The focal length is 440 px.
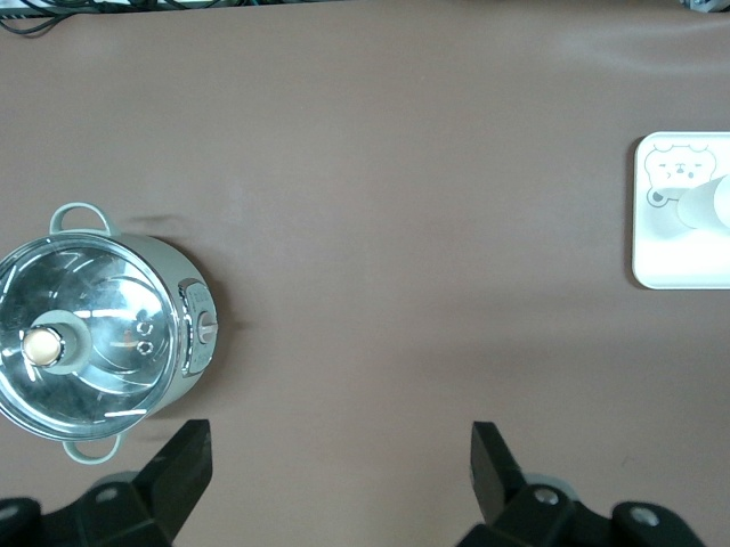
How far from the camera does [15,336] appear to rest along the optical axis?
20.50 inches

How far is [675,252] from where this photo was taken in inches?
24.71

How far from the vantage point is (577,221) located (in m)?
0.63

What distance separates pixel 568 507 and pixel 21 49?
84.0 centimetres

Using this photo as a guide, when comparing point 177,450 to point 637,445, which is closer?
point 177,450

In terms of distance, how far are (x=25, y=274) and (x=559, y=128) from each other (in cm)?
71.5

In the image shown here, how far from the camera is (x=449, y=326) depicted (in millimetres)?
636

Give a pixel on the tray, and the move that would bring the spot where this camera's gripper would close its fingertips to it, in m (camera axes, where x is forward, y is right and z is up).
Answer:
[667, 244], offset (0.463, 0.438, 0.111)

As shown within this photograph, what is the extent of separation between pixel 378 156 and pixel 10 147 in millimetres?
526

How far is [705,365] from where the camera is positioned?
63.7 cm

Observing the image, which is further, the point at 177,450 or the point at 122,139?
the point at 122,139

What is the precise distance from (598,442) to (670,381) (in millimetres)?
137

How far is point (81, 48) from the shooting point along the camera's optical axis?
2.046ft

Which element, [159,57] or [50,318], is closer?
[50,318]

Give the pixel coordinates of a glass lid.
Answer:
[92,343]

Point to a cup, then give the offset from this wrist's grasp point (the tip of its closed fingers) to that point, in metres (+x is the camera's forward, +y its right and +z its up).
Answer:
(707,205), offset (0.400, 0.447, 0.156)

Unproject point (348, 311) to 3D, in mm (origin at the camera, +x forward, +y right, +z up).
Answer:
(636, -29, -48)

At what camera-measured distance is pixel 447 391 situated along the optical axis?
2.099ft

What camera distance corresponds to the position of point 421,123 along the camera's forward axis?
2.053ft

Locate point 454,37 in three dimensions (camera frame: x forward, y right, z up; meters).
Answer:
(0.621, 0.121, 0.342)
